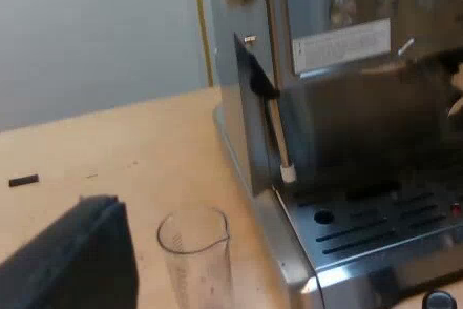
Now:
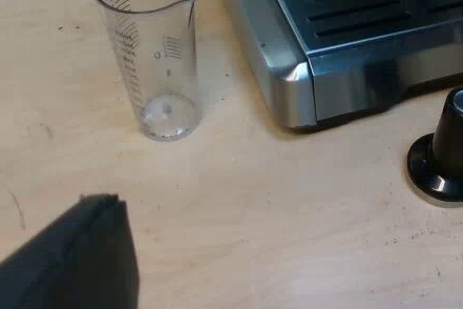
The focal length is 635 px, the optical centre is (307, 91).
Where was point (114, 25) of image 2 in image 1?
[172, 262]
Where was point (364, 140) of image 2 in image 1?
out of view
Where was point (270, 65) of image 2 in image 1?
[288, 281]
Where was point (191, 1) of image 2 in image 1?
[226, 241]
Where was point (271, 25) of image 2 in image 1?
[288, 248]
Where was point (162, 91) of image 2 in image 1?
[206, 307]
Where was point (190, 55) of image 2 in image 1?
[227, 278]
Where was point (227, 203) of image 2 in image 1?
out of view
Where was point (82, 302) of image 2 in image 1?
on the gripper
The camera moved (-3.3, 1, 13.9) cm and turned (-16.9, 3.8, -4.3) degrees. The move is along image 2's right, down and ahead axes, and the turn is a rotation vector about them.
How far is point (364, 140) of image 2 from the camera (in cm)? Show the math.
Same point in image 1: out of view, so can't triangulate
Depth by eye ~ 41.5 cm
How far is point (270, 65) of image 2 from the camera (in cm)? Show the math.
Same point in image 1: (288, 281)
Lens distortion: small
Without the rotation = (288, 281) rotated by (16.9, -3.8, 4.3) degrees = (240, 85)
Parallax in x = 240 - 270 = -30 px
Pixels from centre = 240 - 307 = -67 px
Depth = (focal length * move right - pixels from centre * move ahead) / parallax = (635 * (-3.3) - (-67) * 13.9) / (-30) = (-2095.5 - (-931.3)) / (-30) = -1164.2 / (-30) = 38.8 cm
